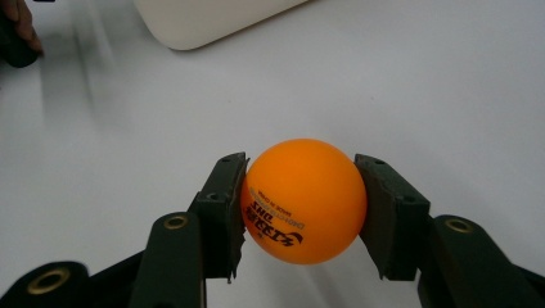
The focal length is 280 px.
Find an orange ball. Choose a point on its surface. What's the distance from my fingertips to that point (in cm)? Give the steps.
Where the fingertips would meet: pixel (294, 170), depth ~ 11.2 cm
Orange ball: pixel (303, 196), depth ~ 7.6 cm
Ahead = object depth - fingertip depth = 7.6 - 11.2 = -3.6 cm
Right of the fingertips ~ 0.0 cm
Down from the fingertips ~ 0.5 cm
Straight-line distance = sqrt(ahead**2 + right**2 + down**2) = sqrt((-3.6)**2 + 0.0**2 + 0.5**2) = 3.6 cm
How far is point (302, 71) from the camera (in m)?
0.223
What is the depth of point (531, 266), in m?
0.130
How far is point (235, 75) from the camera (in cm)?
23.0
